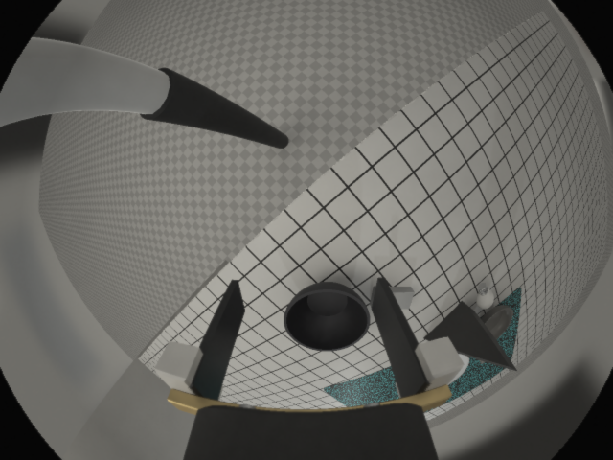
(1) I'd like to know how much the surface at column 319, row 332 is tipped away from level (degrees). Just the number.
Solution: 64
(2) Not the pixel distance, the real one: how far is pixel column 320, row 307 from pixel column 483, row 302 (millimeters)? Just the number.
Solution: 292
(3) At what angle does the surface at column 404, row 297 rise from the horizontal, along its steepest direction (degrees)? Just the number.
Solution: 3
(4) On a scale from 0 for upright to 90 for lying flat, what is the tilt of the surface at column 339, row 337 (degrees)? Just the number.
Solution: 18
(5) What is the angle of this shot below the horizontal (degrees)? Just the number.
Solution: 71
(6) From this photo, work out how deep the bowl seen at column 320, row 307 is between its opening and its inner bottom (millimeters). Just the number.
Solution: 52
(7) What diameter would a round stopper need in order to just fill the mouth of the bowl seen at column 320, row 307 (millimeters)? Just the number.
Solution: 108
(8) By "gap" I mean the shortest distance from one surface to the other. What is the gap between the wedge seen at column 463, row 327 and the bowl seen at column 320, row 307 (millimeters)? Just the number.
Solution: 165
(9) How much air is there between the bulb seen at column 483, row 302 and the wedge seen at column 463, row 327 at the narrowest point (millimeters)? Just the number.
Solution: 14
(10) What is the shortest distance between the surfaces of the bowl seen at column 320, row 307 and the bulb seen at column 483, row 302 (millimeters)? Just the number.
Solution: 211
